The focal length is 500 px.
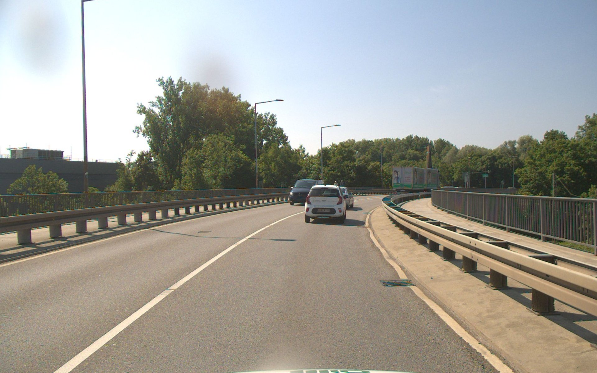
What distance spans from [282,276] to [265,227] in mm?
9136

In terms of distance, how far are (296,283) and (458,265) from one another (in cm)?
293

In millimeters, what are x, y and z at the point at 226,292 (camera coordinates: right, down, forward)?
(-1067, 1443, 6952)

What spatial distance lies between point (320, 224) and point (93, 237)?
8636 millimetres

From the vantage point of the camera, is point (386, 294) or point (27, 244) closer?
point (386, 294)

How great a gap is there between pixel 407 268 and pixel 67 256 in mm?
6808

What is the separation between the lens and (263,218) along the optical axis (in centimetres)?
2224

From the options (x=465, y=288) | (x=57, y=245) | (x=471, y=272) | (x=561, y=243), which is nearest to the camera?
(x=465, y=288)

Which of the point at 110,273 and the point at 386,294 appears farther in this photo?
the point at 110,273

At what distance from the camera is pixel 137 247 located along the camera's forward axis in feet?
38.5

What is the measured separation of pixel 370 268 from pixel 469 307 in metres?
3.35

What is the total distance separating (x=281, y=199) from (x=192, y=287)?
35655 mm

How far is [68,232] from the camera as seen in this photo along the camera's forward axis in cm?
1427

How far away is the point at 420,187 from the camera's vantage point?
65128mm

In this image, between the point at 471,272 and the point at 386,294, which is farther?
the point at 471,272

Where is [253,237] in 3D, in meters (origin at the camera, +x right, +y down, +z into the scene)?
(-1.40, 1.44, 14.05)

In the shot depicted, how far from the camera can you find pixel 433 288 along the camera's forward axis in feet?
23.8

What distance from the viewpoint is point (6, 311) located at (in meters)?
5.82

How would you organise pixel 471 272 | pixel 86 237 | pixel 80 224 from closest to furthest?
pixel 471 272
pixel 86 237
pixel 80 224

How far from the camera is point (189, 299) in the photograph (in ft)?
21.5

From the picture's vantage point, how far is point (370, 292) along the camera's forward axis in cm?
713

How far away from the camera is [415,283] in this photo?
770 cm

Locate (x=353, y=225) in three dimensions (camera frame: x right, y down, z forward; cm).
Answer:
(188, 151, 1879)
